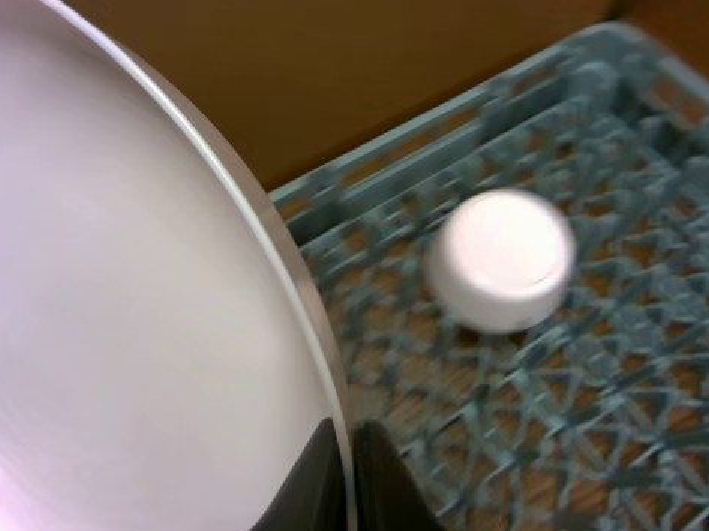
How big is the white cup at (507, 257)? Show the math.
Real size ≈ 12.0 cm
Opposite edges: (451, 314), (556, 209)
Size in the image = √((556 - 451)² + (314 - 209)²) = 148 px
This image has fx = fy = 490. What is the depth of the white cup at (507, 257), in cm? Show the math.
Depth = focal length × real size / size in the image = 490 × 12.0 / 148 = 39.7 cm
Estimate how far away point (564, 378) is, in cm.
40.8
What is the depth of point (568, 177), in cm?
48.1
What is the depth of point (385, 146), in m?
0.43
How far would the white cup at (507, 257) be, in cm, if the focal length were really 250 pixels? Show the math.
Depth = focal length × real size / size in the image = 250 × 12.0 / 148 = 20.3 cm
